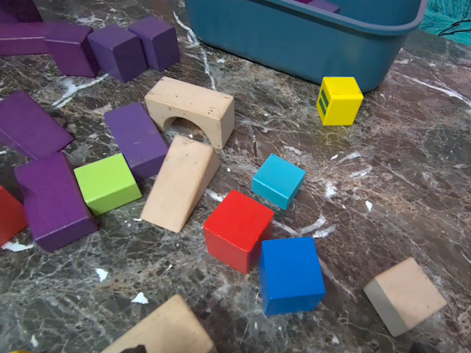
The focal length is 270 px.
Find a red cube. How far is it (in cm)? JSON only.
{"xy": [236, 229], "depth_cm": 14.5}
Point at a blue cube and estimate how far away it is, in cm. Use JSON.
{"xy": [289, 275], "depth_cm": 13.5}
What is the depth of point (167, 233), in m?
0.17
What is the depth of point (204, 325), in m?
0.15
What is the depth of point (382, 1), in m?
0.32
